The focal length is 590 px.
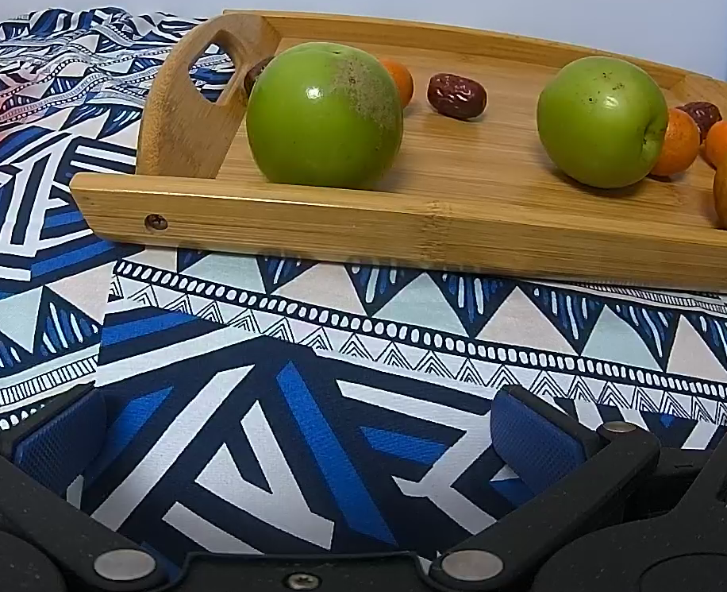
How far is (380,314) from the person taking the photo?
189 millimetres

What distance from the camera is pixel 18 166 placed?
247 mm

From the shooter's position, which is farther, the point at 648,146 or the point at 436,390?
the point at 648,146

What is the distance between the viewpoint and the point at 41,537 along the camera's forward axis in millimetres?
61

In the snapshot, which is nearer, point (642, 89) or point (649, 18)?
point (642, 89)

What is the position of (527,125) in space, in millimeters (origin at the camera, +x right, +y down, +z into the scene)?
(87, -87, 294)

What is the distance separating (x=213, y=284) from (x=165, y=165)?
0.157 ft

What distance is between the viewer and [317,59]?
187 millimetres

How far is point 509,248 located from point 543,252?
0.012 metres

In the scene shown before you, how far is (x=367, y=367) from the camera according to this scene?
6.74 inches

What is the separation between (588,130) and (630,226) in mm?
50

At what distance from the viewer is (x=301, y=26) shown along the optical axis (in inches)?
14.74

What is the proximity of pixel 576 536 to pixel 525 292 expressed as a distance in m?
0.139

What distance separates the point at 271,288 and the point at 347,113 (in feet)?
0.203

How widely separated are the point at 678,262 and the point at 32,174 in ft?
0.912

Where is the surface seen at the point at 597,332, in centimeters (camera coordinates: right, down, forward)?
(7.9, 1.3, 18.9)

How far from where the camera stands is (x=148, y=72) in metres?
0.343

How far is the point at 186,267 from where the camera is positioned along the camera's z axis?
19.7 centimetres

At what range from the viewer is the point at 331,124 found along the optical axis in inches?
7.26

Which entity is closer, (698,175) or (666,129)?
(666,129)

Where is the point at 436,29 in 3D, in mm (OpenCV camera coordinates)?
(53, -180, 374)

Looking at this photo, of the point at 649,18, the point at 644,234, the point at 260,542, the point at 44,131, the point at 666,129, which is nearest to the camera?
the point at 260,542

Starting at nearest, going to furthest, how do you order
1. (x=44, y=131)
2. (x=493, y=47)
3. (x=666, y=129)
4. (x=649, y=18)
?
(x=666, y=129) < (x=44, y=131) < (x=493, y=47) < (x=649, y=18)
